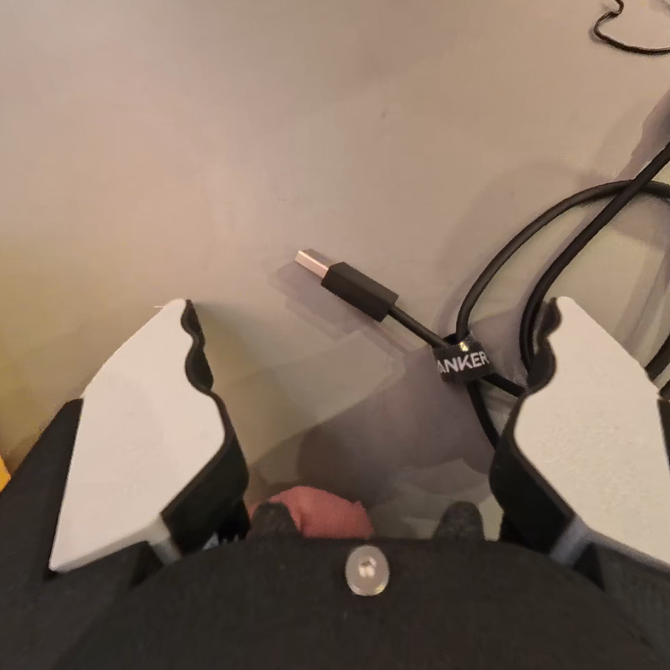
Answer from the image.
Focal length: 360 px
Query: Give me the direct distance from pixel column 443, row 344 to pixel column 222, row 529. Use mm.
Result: About 101 millimeters.
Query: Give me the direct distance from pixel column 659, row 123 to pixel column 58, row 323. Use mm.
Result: About 238 millimeters.
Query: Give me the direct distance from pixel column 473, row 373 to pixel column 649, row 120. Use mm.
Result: About 118 millimeters.
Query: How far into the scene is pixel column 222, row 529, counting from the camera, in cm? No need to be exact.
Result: About 14 centimeters.
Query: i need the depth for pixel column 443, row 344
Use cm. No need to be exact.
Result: About 12 centimeters.
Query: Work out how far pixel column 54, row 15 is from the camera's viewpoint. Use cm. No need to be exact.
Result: About 14 centimeters.
